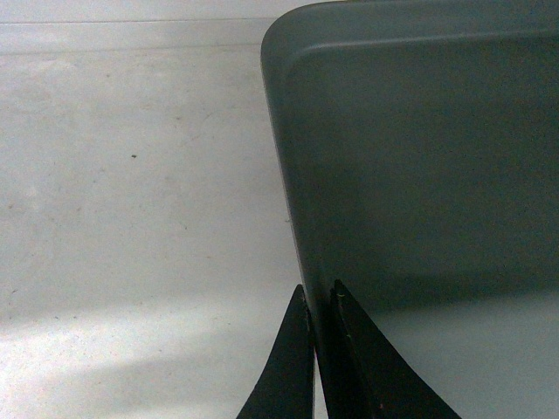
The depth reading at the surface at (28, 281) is 0.174 meters.
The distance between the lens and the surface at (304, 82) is 0.147 meters.
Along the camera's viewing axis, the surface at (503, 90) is 0.153 meters out.
